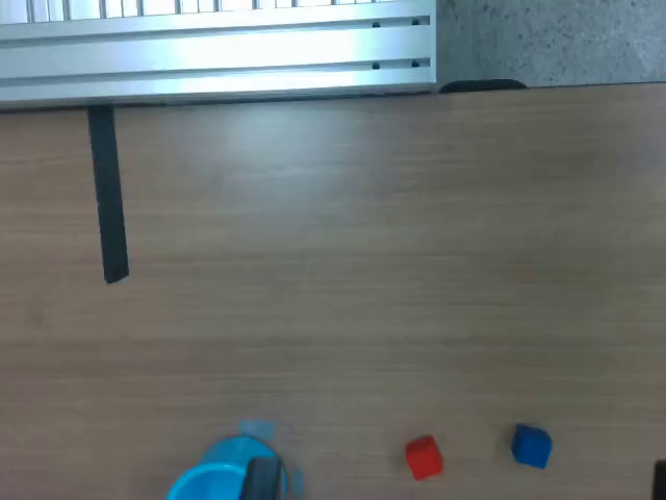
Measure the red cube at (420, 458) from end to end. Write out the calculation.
True size ≈ 2.9 cm
Edges: (408, 463), (439, 452)
Size in pixels = √((439 − 408)² + (463 − 452)²) = 33 px
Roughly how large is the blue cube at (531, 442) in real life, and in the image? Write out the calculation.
True size ≈ 3.3 cm
Edges: (526, 465), (536, 427)
Size in pixels = √((536 − 526)² + (465 − 427)²) = 39 px
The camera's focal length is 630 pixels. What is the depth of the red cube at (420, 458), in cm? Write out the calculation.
Distance = focal length × true size / size in pixels = 630 × 2.9 / 33 = 55.4 cm
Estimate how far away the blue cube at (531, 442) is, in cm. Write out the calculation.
Distance = focal length × true size / size in pixels = 630 × 3.3 / 39 = 53.3 cm
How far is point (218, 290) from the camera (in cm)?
58.1
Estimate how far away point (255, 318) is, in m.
0.581
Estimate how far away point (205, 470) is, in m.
0.529
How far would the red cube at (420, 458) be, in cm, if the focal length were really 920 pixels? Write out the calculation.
Distance = focal length × true size / size in pixels = 920 × 2.9 / 33 = 80.8 cm
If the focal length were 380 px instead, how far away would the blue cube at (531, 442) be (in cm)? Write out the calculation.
Distance = focal length × true size / size in pixels = 380 × 3.3 / 39 = 32.2 cm
